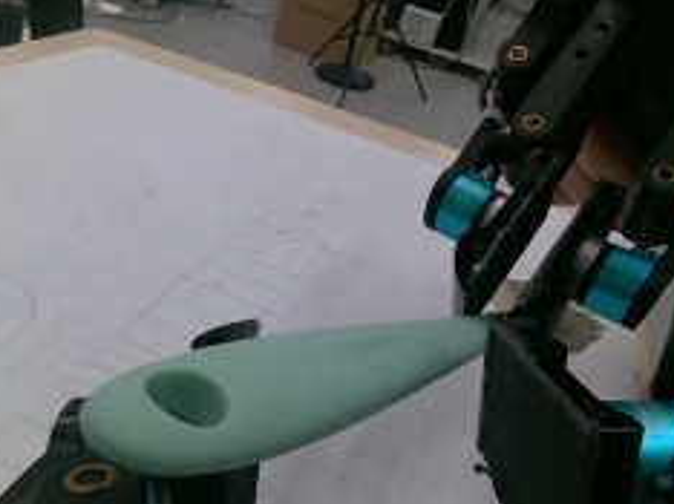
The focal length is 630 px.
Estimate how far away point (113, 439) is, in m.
0.068
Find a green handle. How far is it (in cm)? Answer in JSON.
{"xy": [223, 407], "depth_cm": 7.2}
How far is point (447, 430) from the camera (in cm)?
27.9
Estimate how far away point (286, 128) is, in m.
0.512
